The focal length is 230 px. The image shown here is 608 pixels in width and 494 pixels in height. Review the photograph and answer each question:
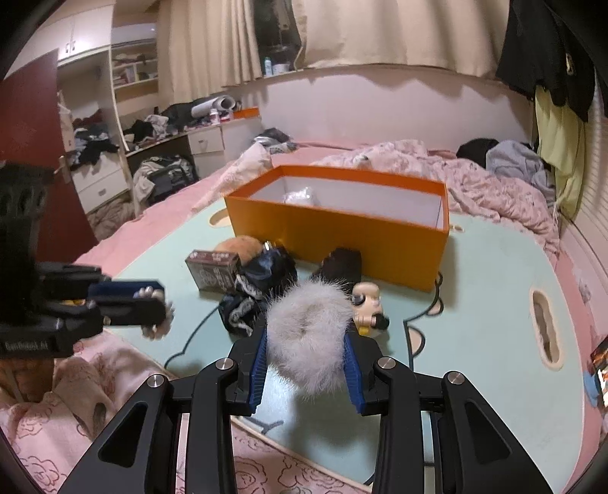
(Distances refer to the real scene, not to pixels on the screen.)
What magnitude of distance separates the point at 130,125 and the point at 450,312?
2.573 m

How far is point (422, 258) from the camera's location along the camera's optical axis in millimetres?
186

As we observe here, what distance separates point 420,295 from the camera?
0.199 m

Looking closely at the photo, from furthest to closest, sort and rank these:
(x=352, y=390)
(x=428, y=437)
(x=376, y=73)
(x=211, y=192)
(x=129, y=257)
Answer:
(x=376, y=73) → (x=129, y=257) → (x=211, y=192) → (x=428, y=437) → (x=352, y=390)

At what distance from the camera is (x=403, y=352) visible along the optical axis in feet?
0.515

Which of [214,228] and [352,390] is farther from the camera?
[214,228]

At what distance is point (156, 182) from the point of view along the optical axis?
4.868ft

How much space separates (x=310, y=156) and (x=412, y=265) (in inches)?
48.78

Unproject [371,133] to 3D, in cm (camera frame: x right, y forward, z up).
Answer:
(42.3, 126.1, 77.8)

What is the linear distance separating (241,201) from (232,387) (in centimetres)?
21.3

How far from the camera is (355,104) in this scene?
1195mm

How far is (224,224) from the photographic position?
15.04 inches

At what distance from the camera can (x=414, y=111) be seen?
104.5 centimetres

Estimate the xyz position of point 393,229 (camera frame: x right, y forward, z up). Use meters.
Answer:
(0.075, 0.183, 0.024)

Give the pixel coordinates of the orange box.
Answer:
(341, 224)

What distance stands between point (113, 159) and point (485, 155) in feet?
8.349

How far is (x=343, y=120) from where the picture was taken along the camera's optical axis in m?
1.301

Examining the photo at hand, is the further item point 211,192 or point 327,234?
point 211,192
